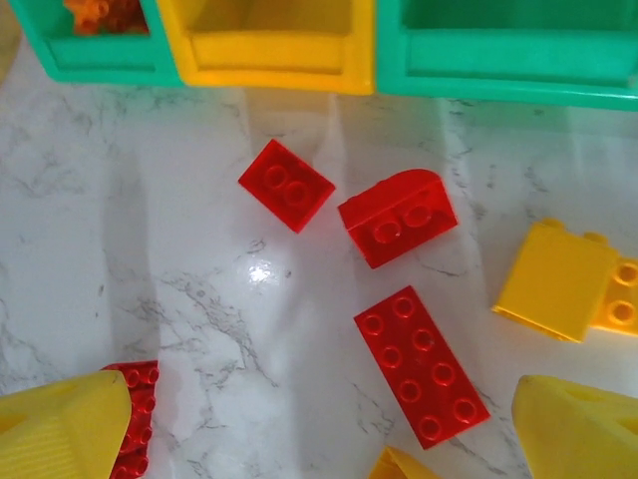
<question>If y counts upward from the bottom of the image, does min(y of the square red brick at 286,184, y of the long red brick at 421,364) equal the y of the square red brick at 286,184?</question>
<answer>No.</answer>
<question>To slide the long red brick at 421,364 away from the centre of the photo, which side of it should you push on, right or left?</question>
<answer>Left.</answer>
<question>If a tool sits on the left side of the long red brick at 421,364 in the camera's view and pushes it sideways, will the long red brick at 421,364 move away from the gripper?</question>
<answer>Yes.</answer>
